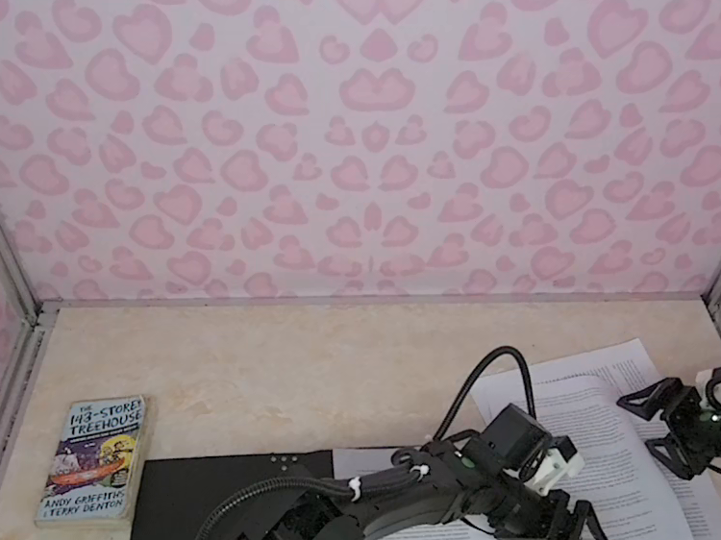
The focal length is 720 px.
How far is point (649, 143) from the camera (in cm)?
104.8
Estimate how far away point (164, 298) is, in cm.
126.4
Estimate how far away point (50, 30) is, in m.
0.92
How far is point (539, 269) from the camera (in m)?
1.23
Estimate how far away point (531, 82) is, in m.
0.98
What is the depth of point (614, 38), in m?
0.94
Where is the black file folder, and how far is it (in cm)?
(171, 485), 103.7 cm
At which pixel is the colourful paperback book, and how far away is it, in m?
(91, 479), 0.987 m
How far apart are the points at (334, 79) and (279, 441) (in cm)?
51.2
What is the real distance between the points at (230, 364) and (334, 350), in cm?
17.0
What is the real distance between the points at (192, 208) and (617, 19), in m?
0.65
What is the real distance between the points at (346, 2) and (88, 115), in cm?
38.7
